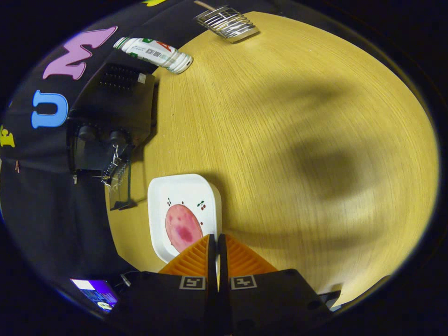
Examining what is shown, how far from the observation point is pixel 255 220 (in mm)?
152

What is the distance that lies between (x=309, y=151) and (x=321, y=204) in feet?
0.187

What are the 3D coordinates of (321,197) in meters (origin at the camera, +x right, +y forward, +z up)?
(0.088, 0.116, -0.030)

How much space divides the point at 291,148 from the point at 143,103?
1.037 ft

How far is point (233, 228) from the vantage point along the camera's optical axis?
0.549ft

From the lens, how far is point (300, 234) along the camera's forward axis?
0.122 metres

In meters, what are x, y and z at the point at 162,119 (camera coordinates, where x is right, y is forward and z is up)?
(-0.128, 0.289, 0.118)

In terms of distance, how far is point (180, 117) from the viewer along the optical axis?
0.814ft

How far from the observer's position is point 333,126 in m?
0.112

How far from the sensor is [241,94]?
0.576 ft

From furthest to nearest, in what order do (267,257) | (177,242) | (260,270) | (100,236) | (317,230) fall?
(100,236), (177,242), (267,257), (317,230), (260,270)

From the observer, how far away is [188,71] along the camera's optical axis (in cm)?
25.6

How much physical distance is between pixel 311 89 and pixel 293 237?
0.578 feet

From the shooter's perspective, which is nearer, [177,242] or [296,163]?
[296,163]

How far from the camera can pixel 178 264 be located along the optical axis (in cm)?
8.3

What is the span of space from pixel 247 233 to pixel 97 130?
0.306 m

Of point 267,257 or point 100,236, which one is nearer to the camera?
point 267,257
